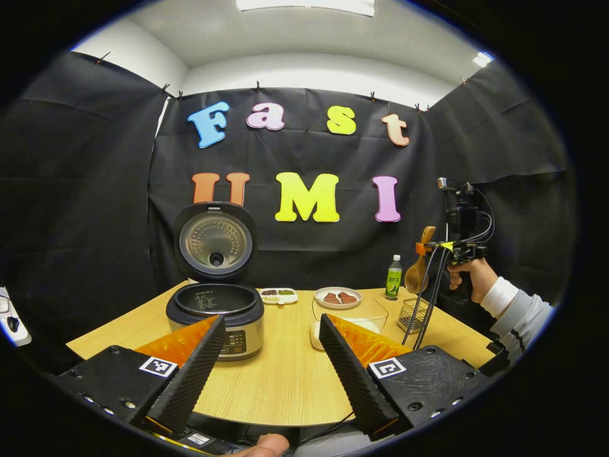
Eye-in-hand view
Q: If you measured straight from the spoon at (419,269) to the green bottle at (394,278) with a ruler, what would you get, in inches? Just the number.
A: 13.8
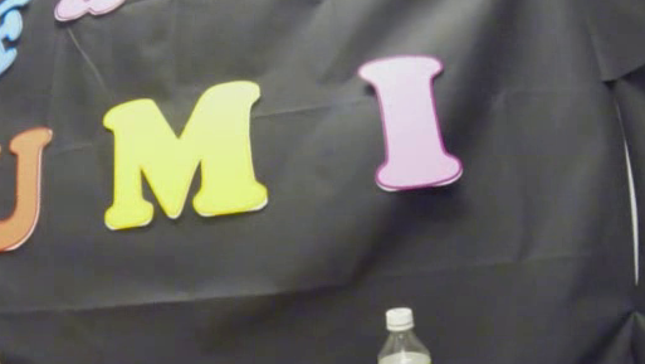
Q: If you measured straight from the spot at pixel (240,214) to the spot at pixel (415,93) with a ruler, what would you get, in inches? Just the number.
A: 16.2
